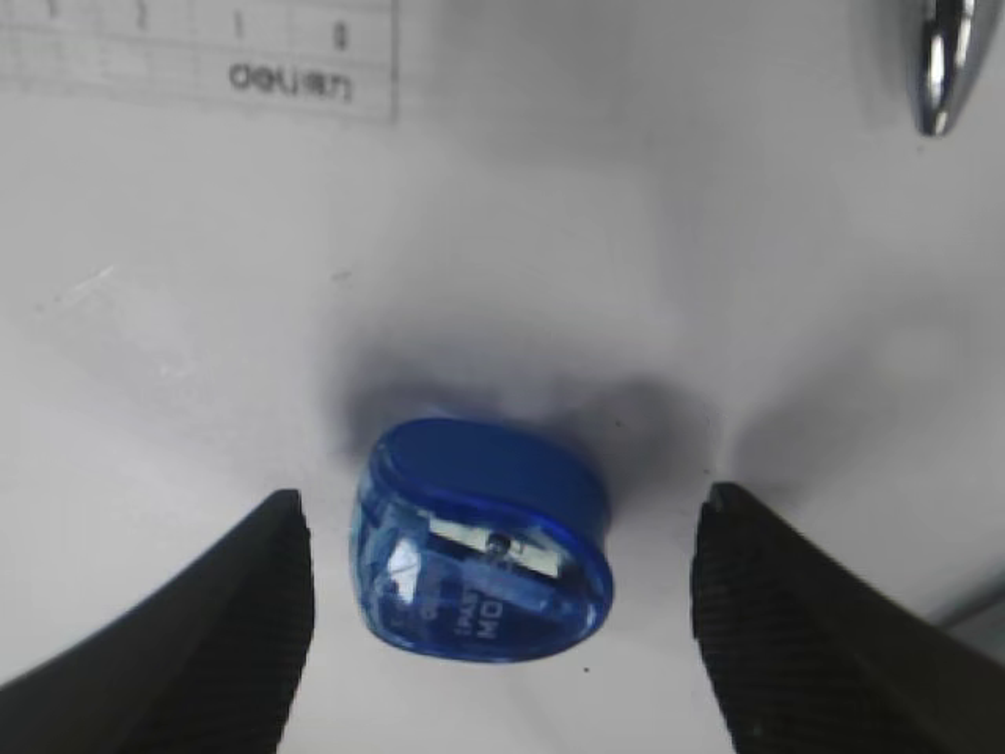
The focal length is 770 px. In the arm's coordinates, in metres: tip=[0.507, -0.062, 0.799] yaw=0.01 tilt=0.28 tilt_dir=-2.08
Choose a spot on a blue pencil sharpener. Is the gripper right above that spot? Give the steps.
Blue pencil sharpener: pixel (478, 544)
Going straight down, the gripper lands at: (498, 508)
Gap right in the picture ≈ -0.002 m
Gap up in the picture ≈ 0.004 m
Picture right, in the arm's axes = (cos(yaw), sin(yaw)) = (cos(0.01), sin(0.01)) = (1.000, 0.010)
Picture up, in the arm's axes = (-sin(yaw), cos(yaw)) = (-0.010, 1.000)
Move = gap right × picture right + gap up × picture up = -0.002 × (1.000, 0.010) + 0.004 × (-0.010, 1.000) = (-0.002, 0.004) m
Target = tip + move = (0.507, -0.062) + (-0.002, 0.004) = (0.505, -0.058) m
Length of the move = √((-0.002)² + 0.004²) = 0.004 m
Lined up (within 0.02 m)? 0.004 < 0.02, so yes
